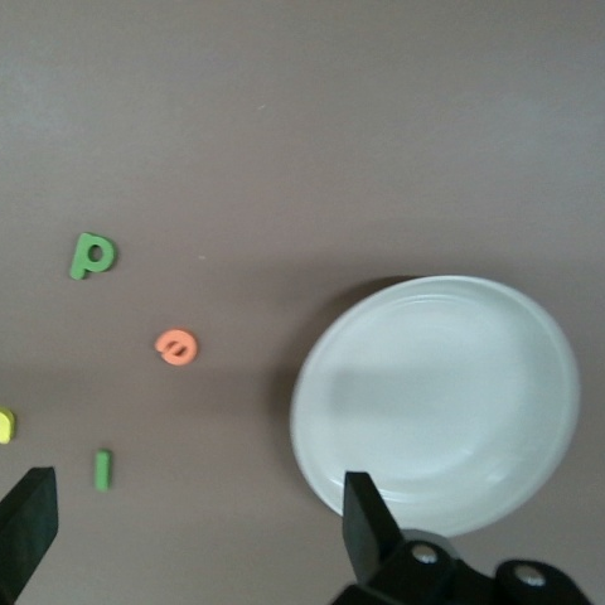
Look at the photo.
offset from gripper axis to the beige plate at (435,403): right 0.16 m / down 0.04 m
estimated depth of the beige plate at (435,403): 0.36 m
